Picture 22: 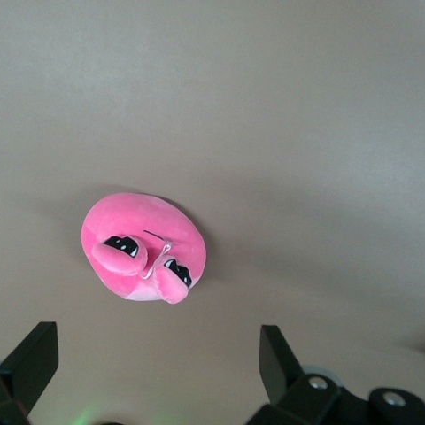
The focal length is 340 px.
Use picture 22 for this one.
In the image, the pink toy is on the left.
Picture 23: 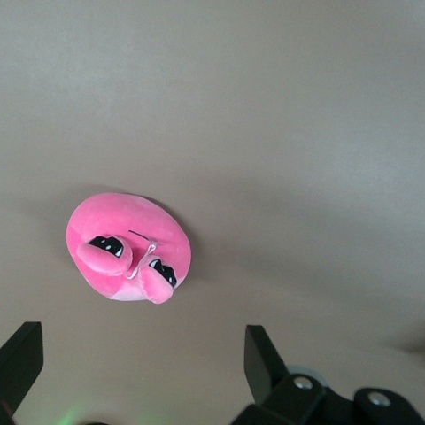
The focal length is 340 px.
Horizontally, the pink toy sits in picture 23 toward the left.
